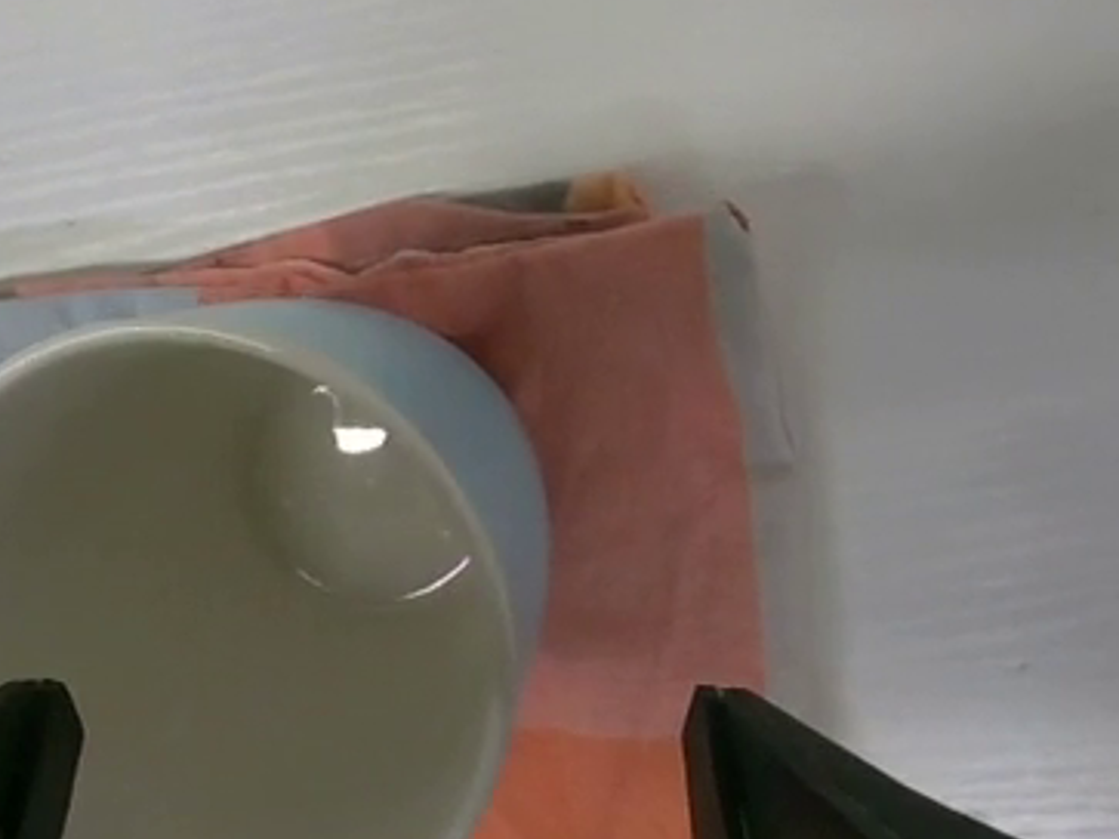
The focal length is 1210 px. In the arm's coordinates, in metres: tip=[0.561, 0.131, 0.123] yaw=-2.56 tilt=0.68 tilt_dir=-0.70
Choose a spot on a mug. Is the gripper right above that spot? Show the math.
Mug: at (195, 633)
Going straight down, the gripper lands at: (506, 552)
Offset right in the picture ≈ -0.048 m
Offset up in the picture ≈ -0.008 m
Picture right, in the arm's axes = (cos(yaw), sin(yaw)) = (cos(-2.56), sin(-2.56)) = (-0.836, -0.549)
Picture up, in the arm's axes = (-sin(yaw), cos(yaw)) = (0.549, -0.836)
Move = offset right × picture right + offset up × picture up = -0.048 × (-0.836, -0.549) + (-0.008) × (0.549, -0.836) = (0.036, 0.033) m
Target = tip + move = (0.561, 0.131) + (0.036, 0.033) = (0.597, 0.164) m
Distance to move = √(0.036² + 0.033²) = 0.049 m
Lined up (within 0.02 m)? 0.049 ≥ 0.02, so no
